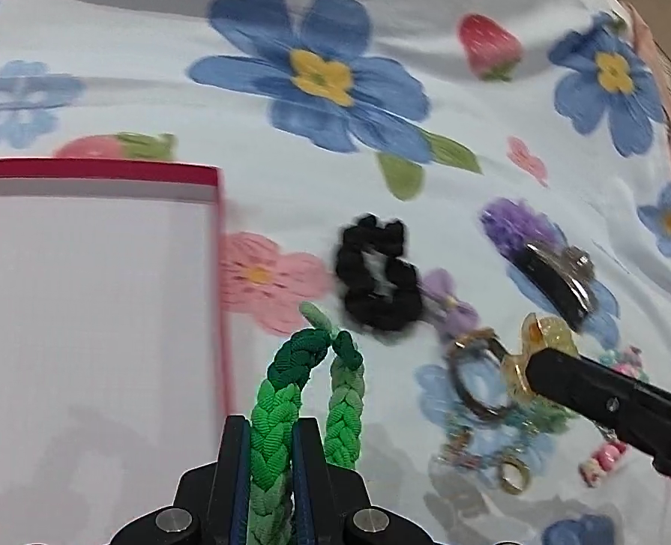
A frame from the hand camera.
Tell me the distance from the camera to the spot at pixel (438,24).
Answer: roughly 55.6 cm
Of the spot at pixel (405,161) and the spot at pixel (593,224), which has the smaller depth?
Answer: the spot at pixel (405,161)
Depth estimate for the spot at pixel (206,539), please.
Answer: roughly 7.0 cm
